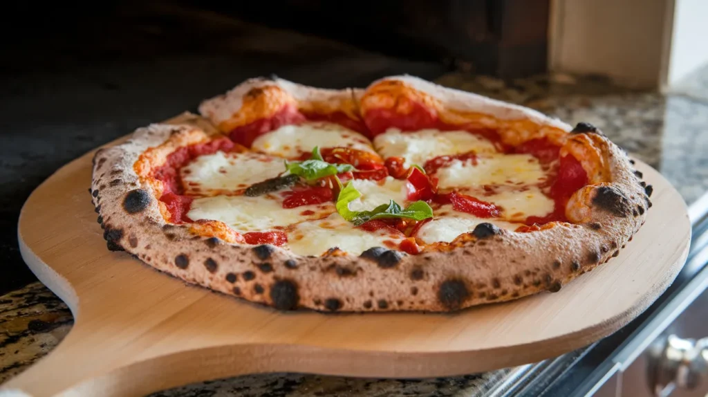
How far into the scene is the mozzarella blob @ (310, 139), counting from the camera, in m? 0.756 meters
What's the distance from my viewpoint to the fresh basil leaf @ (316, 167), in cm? 68.6 centimeters
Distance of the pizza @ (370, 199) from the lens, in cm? 67.7 centimeters
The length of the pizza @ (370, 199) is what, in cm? 29.5 centimeters
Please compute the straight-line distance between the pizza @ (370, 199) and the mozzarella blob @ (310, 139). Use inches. 3.7 inches
